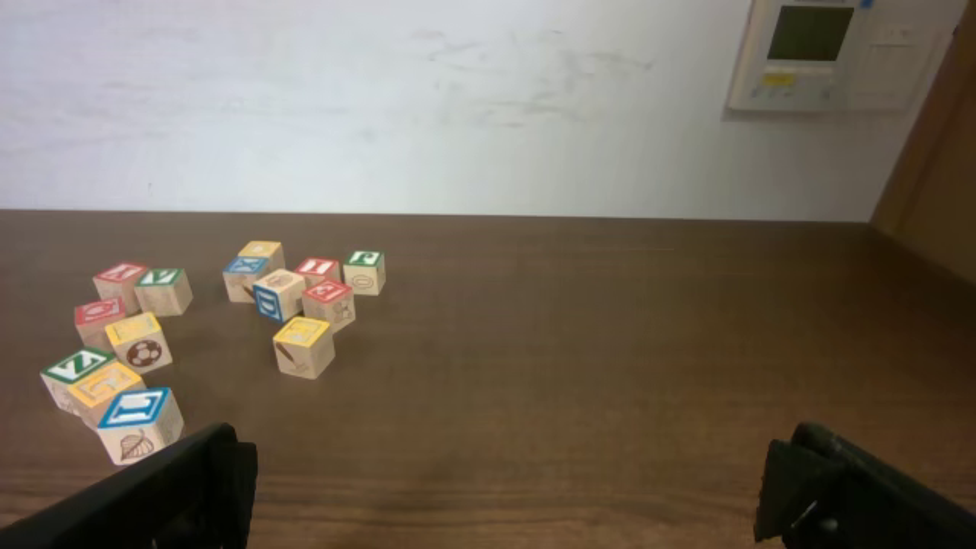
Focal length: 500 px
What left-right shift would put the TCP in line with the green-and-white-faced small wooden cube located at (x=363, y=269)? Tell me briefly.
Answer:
110 mm to the left or so.
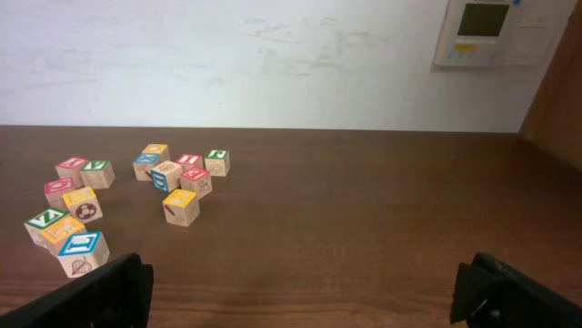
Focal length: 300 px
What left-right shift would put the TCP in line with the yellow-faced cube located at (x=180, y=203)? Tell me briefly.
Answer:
129 mm to the left or so.
